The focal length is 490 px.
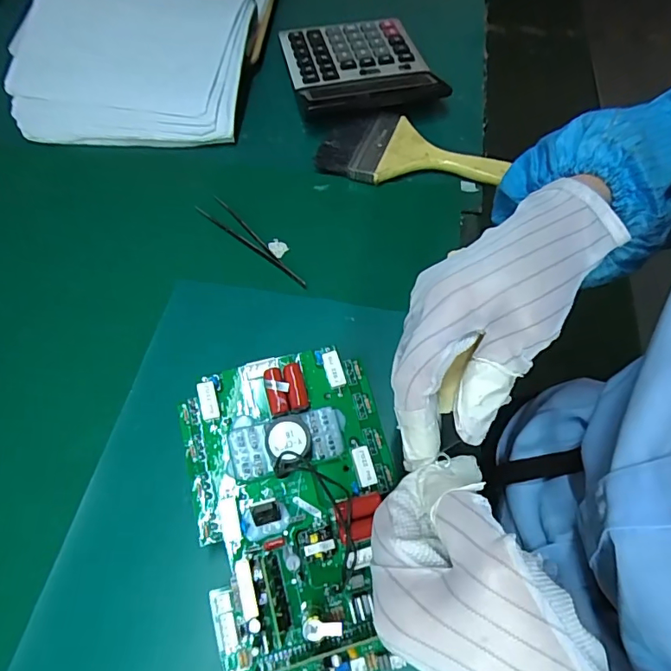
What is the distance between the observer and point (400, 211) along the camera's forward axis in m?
0.44

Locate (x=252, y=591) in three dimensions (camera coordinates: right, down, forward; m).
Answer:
(-0.042, 0.130, 0.247)

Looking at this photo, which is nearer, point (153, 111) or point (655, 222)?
point (655, 222)

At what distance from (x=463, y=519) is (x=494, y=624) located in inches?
1.42

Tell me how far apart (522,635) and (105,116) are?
531mm

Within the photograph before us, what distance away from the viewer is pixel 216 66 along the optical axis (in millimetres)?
466

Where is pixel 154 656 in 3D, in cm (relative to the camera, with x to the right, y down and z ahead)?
(-10.1, 17.8, 27.0)

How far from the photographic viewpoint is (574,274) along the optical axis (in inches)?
8.94

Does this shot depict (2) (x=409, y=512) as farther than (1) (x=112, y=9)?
No

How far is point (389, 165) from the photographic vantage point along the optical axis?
1.454ft

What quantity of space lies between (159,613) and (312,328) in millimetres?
210

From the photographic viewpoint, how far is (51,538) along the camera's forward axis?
29.8 cm

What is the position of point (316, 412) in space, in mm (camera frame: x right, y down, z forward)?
(-12, 46, 292)

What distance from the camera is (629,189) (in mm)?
263

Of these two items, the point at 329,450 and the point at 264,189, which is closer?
the point at 329,450

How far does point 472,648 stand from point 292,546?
0.12 metres

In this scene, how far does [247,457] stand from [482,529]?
0.14 meters

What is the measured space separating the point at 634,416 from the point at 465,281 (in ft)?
0.34

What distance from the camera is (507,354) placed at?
228 millimetres

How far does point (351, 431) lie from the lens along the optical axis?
0.29 metres

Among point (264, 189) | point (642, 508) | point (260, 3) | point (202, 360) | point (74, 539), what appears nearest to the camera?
point (642, 508)

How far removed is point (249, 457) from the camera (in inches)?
11.04

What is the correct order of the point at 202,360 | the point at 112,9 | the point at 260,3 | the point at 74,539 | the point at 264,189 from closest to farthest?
the point at 74,539 < the point at 202,360 < the point at 264,189 < the point at 112,9 < the point at 260,3
